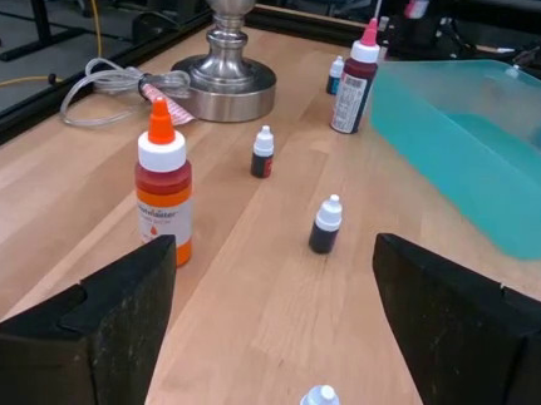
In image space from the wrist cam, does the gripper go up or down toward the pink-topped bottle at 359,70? In the picture, up.
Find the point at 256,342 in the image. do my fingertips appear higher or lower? In the image, the fingertips appear higher than the point at 256,342.
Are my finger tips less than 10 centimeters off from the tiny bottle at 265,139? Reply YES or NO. NO
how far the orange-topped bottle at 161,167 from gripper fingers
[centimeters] Estimated at 13.9 centimeters.
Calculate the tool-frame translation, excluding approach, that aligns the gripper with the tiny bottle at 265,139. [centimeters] To center the tiny bottle at 265,139 on the tool axis, the gripper moves 0.9 centimeters to the right and 3.0 centimeters down.
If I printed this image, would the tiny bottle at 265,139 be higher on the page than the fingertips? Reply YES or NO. YES.
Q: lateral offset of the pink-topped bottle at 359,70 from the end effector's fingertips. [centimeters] For the pink-topped bottle at 359,70: 10.8 centimeters to the right.
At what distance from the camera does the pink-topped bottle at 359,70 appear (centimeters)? It's roughly 41.2 centimeters from the lens.
